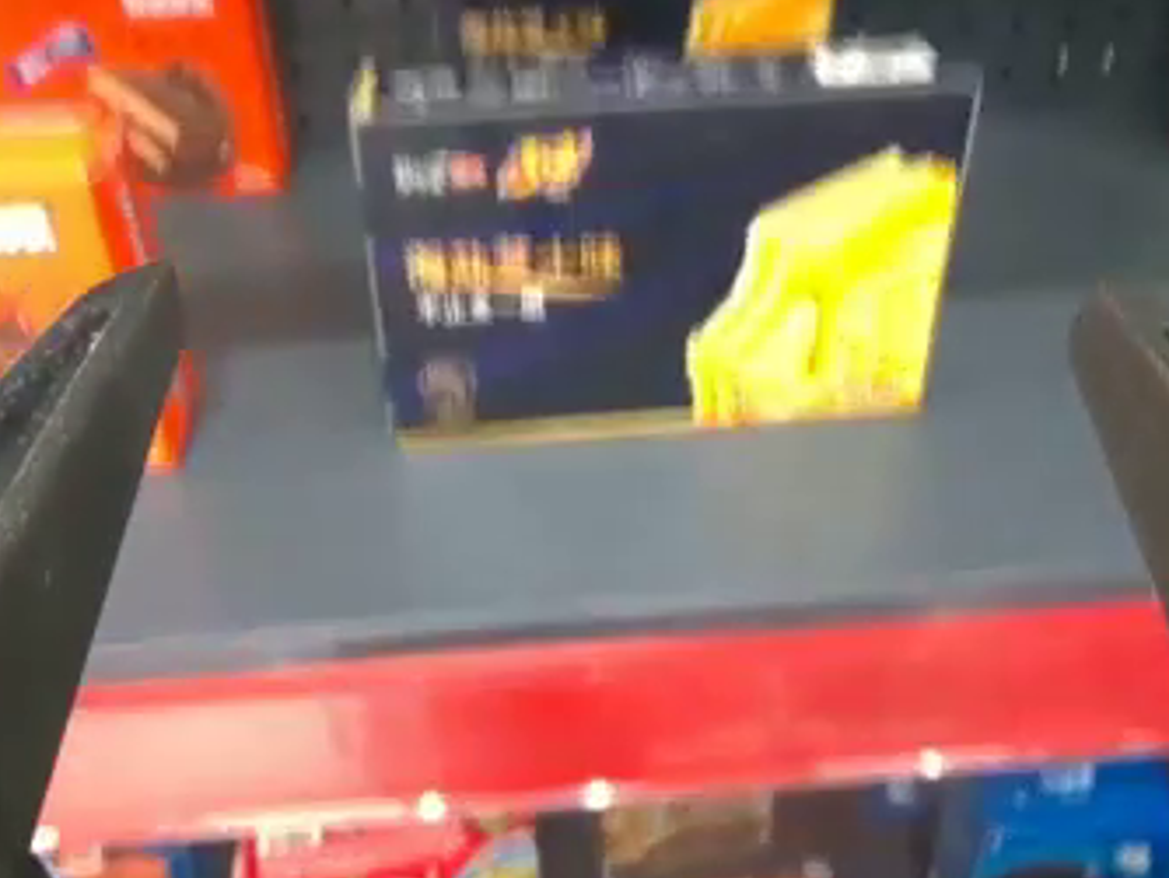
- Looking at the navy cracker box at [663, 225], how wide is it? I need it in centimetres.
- 10.6cm
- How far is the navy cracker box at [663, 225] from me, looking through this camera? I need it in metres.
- 0.304m
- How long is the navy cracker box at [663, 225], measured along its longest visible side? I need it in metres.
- 0.159m
